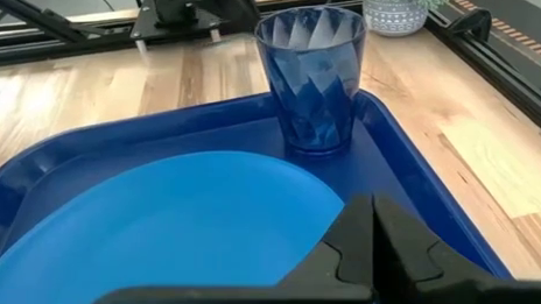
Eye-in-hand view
With the gripper camera view in mind, would the dark-blue cup be wider than 5 cm? Answer: Yes
In terms of the image's left and right, which way does the tray near (79, 157) go to reach the dark-blue cup? Answer: Right
The dark-blue cup stays where it is. Does the tray near (79, 157) need to move up or down in the image to get there? Answer: Up
